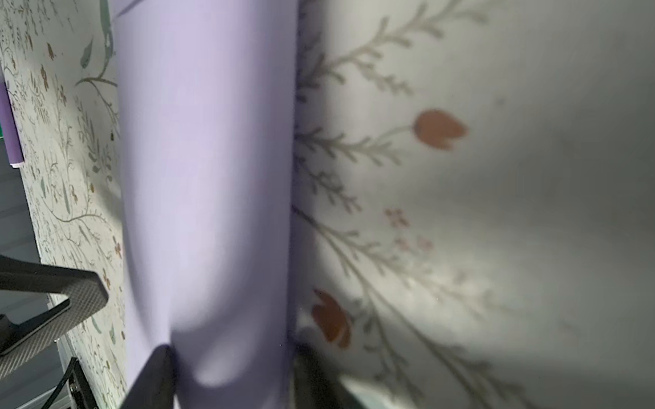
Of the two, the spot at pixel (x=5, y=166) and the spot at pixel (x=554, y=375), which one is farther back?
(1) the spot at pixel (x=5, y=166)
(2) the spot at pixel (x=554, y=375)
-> (1) the spot at pixel (x=5, y=166)
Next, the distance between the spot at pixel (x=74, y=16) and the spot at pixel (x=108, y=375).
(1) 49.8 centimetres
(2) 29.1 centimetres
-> (2) 29.1 centimetres
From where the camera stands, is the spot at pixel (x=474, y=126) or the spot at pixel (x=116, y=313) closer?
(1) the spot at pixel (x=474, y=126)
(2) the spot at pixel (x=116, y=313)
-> (1) the spot at pixel (x=474, y=126)
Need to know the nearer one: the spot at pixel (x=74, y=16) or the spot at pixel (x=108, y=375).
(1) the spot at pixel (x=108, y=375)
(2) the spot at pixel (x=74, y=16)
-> (2) the spot at pixel (x=74, y=16)
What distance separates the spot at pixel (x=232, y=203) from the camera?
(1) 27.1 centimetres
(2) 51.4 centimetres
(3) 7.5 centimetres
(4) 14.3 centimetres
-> (3) 7.5 centimetres
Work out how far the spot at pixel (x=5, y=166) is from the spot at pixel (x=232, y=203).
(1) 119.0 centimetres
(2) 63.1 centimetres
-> (2) 63.1 centimetres
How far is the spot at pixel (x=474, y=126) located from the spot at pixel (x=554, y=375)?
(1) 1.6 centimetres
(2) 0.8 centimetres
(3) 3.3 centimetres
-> (3) 3.3 centimetres
